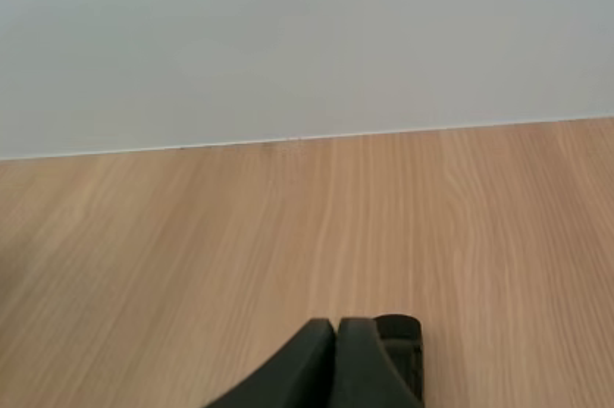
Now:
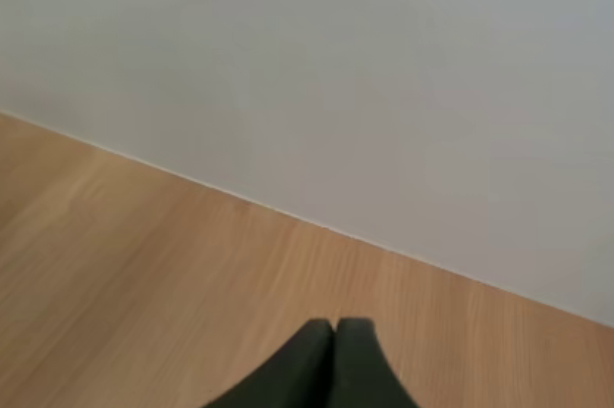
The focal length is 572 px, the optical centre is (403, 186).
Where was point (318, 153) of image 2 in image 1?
[316, 47]
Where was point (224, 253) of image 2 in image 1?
[261, 196]
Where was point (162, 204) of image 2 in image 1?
[179, 178]
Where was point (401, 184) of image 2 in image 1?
[423, 39]
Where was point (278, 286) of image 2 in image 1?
[333, 205]
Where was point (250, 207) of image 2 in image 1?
[275, 146]
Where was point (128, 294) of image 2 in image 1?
[168, 271]
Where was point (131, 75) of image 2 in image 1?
[86, 54]
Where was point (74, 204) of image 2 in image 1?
[86, 211]
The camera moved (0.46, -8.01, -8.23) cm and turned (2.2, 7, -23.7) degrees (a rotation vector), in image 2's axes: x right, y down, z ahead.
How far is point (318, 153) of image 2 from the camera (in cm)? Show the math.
In image 1: (316, 47)
Lens distortion: small
Corrected for the turn = (316, 47) rotated by (-2.2, -7, 23.7) degrees = (306, 29)
Disparity in y = 29 - 153 = -124 px
Pixels from centre = 29 - 186 = -157 px
Depth = (focal length · move down - pixels from centre · move ahead) / disparity = (572 · (-8.01) - (-157) · (-8.23)) / (-124) = (-4581.72 - 1292.11) / (-124) = -5873.83 / (-124) = 47.4 cm
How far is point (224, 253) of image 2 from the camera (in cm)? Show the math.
In image 1: (261, 196)
Lens distortion: small
Corrected for the turn = (261, 196) rotated by (-2.2, -7, 23.7) degrees = (190, 143)
Disparity in y = 143 - 253 = -110 px
Pixels from centre = 143 - 186 = -43 px
Depth = (focal length · move down - pixels from centre · move ahead) / disparity = (572 · (-8.01) - (-43) · (-8.23)) / (-110) = (-4581.72 - 353.89) / (-110) = -4935.61 / (-110) = 44.9 cm
